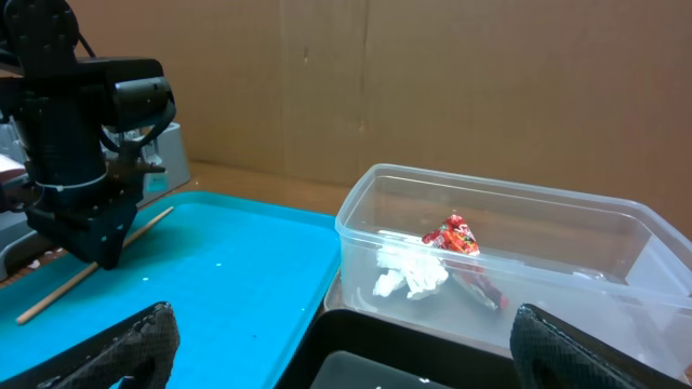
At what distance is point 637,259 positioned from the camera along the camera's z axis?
369 millimetres

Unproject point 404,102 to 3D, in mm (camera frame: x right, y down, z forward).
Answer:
(100, -147, 567)

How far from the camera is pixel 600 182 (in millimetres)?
525

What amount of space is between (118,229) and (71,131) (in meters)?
0.12

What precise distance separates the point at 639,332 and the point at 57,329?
492 mm

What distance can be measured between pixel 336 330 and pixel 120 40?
0.72 m

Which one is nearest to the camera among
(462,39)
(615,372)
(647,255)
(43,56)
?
(615,372)

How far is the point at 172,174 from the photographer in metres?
0.60

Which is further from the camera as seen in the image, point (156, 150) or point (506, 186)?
point (156, 150)

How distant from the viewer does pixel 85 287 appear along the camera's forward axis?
368 mm

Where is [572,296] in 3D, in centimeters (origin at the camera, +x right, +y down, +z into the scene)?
(17.8, 8.0, 27.0)

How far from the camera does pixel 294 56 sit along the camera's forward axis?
59.2cm

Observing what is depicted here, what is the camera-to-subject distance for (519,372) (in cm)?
9.1

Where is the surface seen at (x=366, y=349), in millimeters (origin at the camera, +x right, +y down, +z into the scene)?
(20, 136, 303)

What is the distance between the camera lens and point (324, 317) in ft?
0.97

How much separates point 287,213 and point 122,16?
20.73 inches

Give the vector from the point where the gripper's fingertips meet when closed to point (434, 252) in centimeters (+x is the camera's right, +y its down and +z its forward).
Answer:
(7.6, 1.4, 19.6)

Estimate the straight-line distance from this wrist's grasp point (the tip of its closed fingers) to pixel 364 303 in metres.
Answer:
0.27

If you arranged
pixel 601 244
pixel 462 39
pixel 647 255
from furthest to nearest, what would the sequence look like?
pixel 462 39 → pixel 601 244 → pixel 647 255

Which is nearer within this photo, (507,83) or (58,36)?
(58,36)

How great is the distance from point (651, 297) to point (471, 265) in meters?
0.12

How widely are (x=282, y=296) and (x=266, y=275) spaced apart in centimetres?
4.2

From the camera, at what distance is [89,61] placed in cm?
29.7

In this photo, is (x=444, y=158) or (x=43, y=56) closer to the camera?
(x=43, y=56)

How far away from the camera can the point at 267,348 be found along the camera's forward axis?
0.31 metres

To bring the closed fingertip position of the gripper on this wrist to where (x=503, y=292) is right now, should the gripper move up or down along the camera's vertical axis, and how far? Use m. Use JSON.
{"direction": "down", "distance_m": 0.047}

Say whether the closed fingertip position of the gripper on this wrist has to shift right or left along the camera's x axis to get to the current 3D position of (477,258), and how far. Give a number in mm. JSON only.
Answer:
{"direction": "right", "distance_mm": 110}
